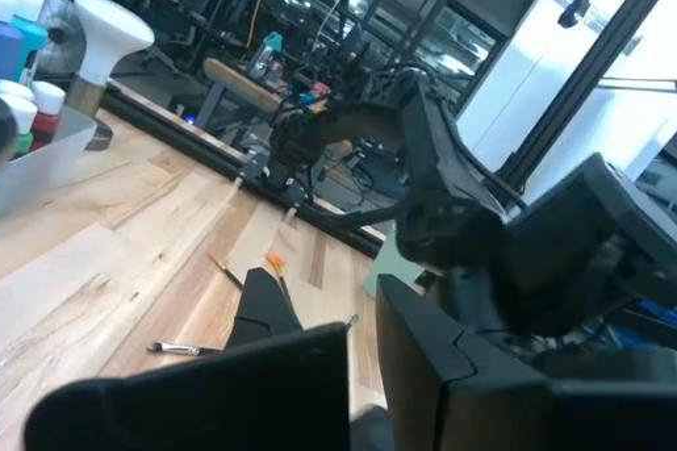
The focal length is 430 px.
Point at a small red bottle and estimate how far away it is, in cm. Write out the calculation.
Location: (47, 103)
Endpoints: (47, 144), (48, 83)
Span in the image = √((48 - 47)² + (144 - 83)²) = 61 px
True span ≈ 5.7 cm
Depth = focal length · true span / span in the image = 430 · 5.7 / 61 = 40.2 cm
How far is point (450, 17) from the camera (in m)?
3.846
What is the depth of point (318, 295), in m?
0.564
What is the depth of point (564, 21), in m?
3.628
